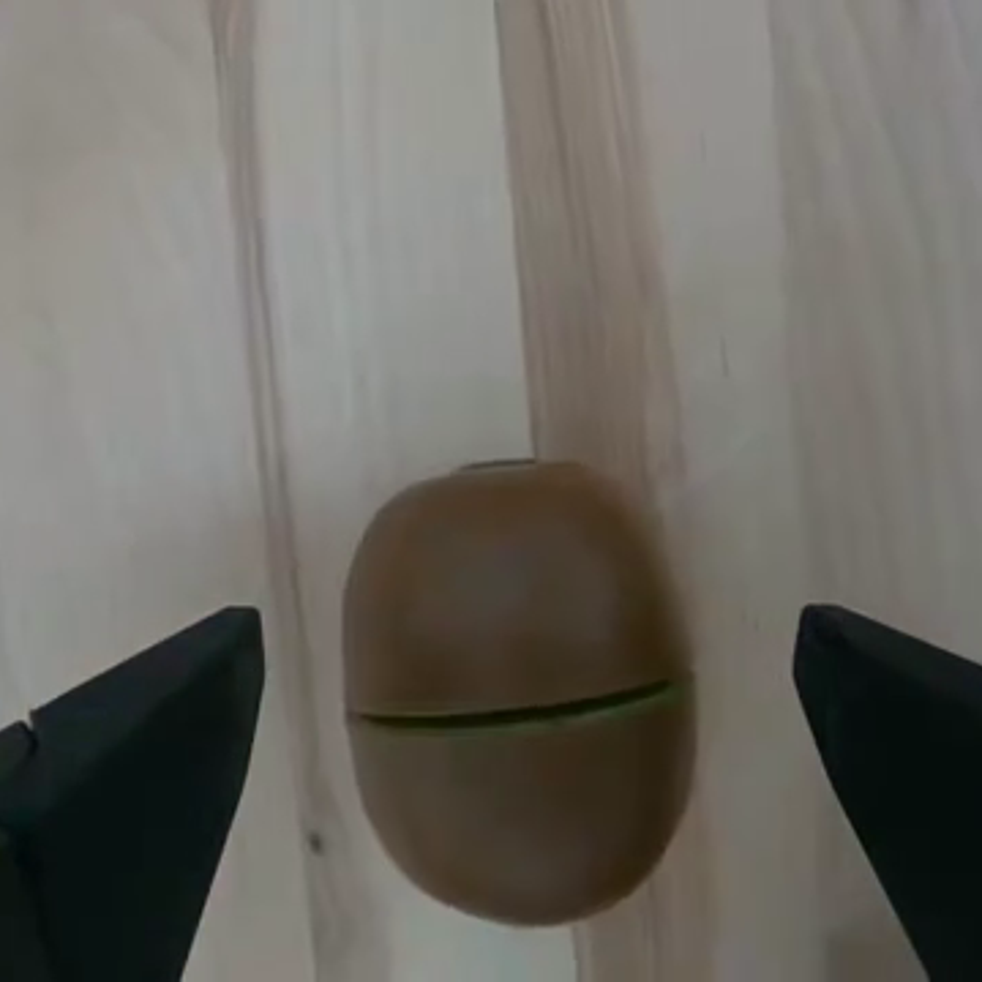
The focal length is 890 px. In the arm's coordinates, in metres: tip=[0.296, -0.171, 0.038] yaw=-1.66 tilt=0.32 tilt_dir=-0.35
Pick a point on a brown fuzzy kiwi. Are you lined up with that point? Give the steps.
Brown fuzzy kiwi: pixel (516, 716)
Spot straight below the gripper: (528, 641)
Offset right in the image ~ -0.002 m
Offset up in the image ~ -0.010 m
Image right, in the arm's axes = (cos(yaw), sin(yaw)) = (cos(-1.66), sin(-1.66)) = (-0.089, -0.996)
Image up, in the arm's axes = (-sin(yaw), cos(yaw)) = (0.996, -0.089)
Move = offset right * image right + offset up * image up = -0.002 * (-0.089, -0.996) + (-0.010) * (0.996, -0.089) = (-0.010, 0.003) m
New position = tip + move = (0.296, -0.171) + (-0.010, 0.003) = (0.286, -0.168) m
Distance to move = sqrt((-0.010)**2 + 0.003**2) = 0.010 m
Lined up (within 0.02 m)? 0.010 < 0.02, so yes
